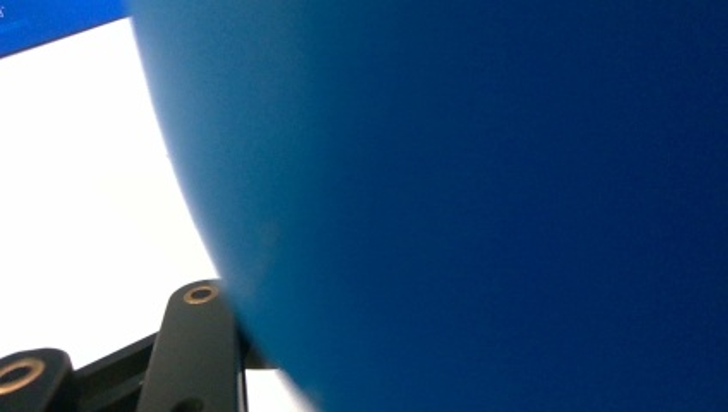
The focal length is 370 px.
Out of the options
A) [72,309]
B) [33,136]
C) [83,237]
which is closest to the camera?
[72,309]

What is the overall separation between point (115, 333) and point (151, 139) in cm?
12.8

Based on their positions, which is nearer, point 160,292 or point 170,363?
point 170,363

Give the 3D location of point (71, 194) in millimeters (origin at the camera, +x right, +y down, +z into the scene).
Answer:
(-163, -7, 207)

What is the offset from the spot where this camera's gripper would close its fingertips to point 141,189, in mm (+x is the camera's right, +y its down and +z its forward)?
(-134, -18, 98)

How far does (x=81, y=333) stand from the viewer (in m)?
0.16

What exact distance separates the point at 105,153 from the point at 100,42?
15.3 cm

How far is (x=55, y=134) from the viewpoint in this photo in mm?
239

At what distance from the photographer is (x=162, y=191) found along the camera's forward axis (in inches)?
8.24

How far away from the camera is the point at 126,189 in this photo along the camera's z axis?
0.689ft

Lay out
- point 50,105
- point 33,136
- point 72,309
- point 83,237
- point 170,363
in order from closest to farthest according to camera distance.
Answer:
point 170,363
point 72,309
point 83,237
point 33,136
point 50,105

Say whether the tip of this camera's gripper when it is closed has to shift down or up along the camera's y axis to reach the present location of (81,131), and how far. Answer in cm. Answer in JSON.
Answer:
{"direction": "up", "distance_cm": 5.8}

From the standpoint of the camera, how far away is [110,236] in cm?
19.0

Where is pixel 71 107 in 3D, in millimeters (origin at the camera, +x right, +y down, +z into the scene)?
(-203, -69, 257)

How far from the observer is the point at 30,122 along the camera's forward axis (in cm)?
24.6

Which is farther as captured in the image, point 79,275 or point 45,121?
point 45,121

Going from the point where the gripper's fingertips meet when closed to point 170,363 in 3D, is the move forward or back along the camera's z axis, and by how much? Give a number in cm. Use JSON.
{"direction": "back", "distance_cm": 4.8}

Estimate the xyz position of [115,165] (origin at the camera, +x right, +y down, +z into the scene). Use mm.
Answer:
(-148, -25, 222)

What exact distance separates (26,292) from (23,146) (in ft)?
0.38

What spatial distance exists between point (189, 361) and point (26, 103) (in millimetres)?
299

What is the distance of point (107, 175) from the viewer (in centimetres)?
21.6

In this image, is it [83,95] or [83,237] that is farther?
[83,95]

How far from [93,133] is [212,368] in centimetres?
24.2

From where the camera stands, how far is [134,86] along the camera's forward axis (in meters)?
0.27

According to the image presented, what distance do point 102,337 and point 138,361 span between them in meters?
0.11

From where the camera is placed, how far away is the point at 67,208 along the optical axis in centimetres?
20.1

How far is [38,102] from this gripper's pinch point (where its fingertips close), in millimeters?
291
